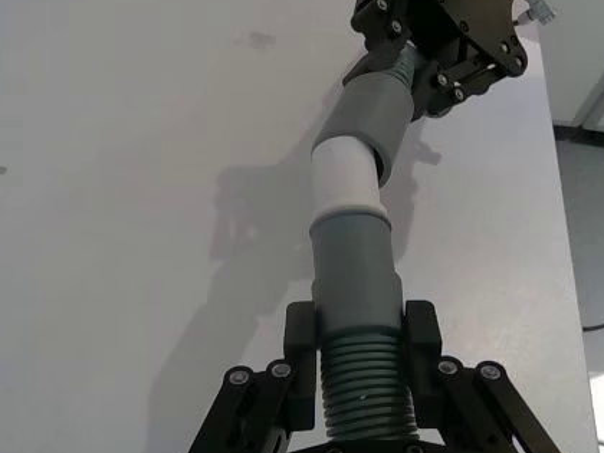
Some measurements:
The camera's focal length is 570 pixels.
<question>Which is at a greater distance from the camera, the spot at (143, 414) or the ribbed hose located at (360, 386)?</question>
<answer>The spot at (143, 414).</answer>
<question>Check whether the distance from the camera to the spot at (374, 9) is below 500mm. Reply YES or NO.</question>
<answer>YES.</answer>
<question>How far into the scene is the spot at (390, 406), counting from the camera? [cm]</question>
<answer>15.2cm.</answer>
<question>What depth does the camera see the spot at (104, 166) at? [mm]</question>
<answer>321mm.</answer>
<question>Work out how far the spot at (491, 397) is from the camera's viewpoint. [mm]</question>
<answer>142mm.</answer>
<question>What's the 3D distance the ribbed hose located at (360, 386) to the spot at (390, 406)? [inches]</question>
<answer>0.4in.</answer>
